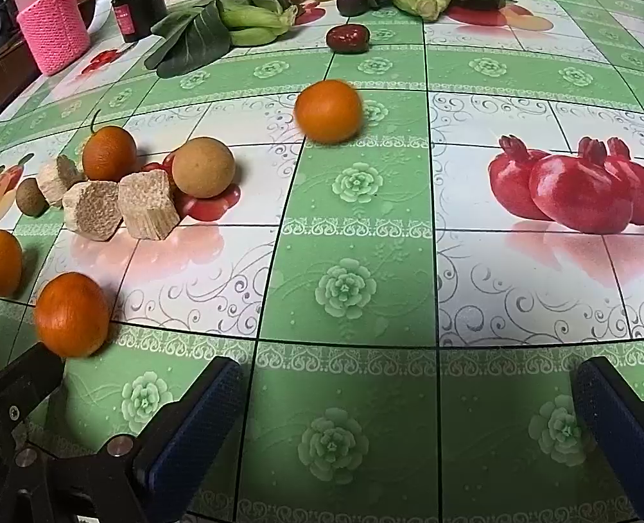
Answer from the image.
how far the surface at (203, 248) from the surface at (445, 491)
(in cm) 12
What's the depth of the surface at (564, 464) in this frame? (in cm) 9
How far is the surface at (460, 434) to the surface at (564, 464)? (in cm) 3
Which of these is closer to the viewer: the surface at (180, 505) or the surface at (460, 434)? surface at (180, 505)
